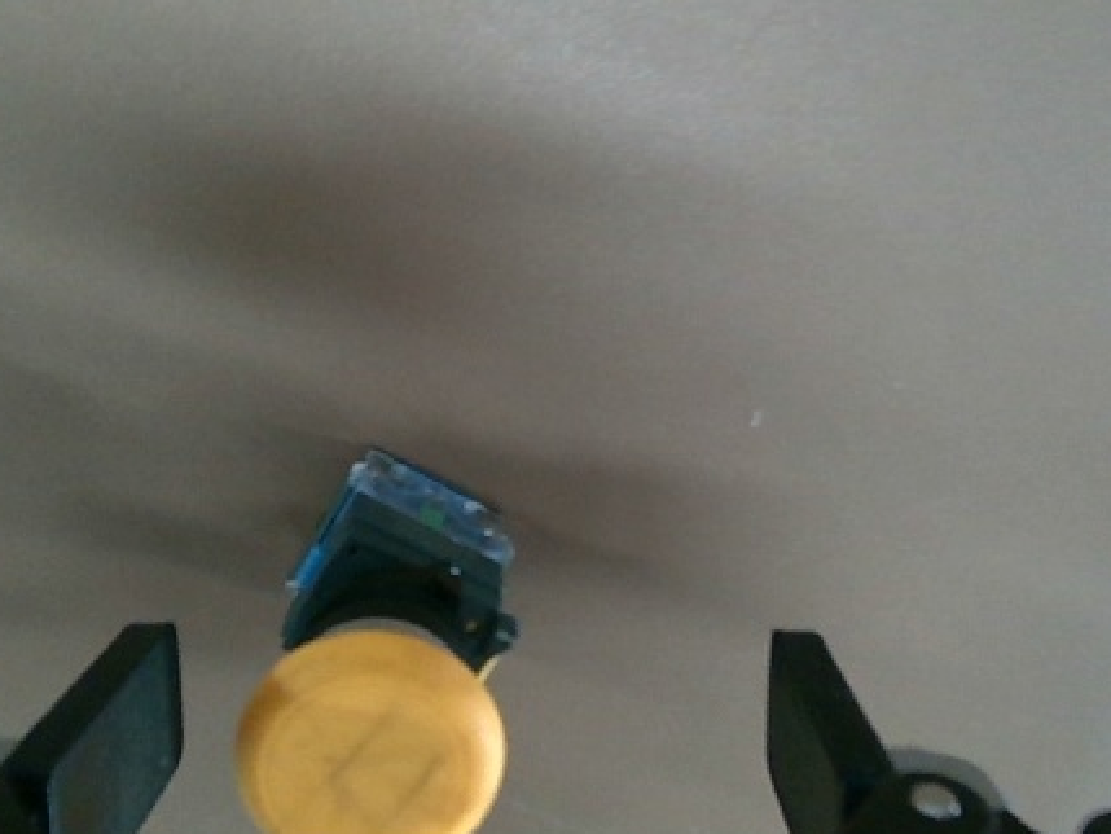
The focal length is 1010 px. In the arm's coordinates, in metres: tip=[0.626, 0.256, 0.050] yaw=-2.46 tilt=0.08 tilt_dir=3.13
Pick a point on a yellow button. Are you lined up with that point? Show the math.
Yellow button: at (369, 767)
Where the gripper would land: (484, 656)
Offset right in the image: about -0.017 m
Offset up in the image: about -0.003 m
Image right, in the arm's axes = (cos(yaw), sin(yaw)) = (cos(-2.46), sin(-2.46)) = (-0.777, -0.630)
Image up, in the arm's axes = (-sin(yaw), cos(yaw)) = (0.630, -0.777)
Move = offset right * image right + offset up * image up = -0.017 * (-0.777, -0.630) + (-0.003) * (0.630, -0.777) = (0.011, 0.013) m
New position = tip + move = (0.626, 0.256) + (0.011, 0.013) = (0.637, 0.269) m
Length of the move = sqrt(0.011^2 + 0.013^2) = 0.017 m
Lined up (within 0.02 m)? 0.017 < 0.02, so yes
